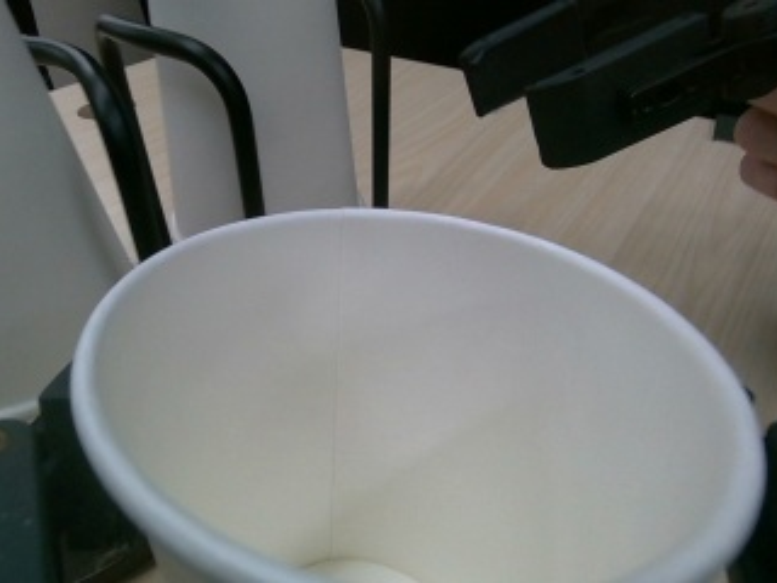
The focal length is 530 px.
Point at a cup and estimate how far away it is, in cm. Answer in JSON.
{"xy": [409, 402], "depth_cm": 10.8}
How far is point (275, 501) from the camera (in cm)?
12.0
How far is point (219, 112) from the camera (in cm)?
15.3
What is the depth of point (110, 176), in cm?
35.5
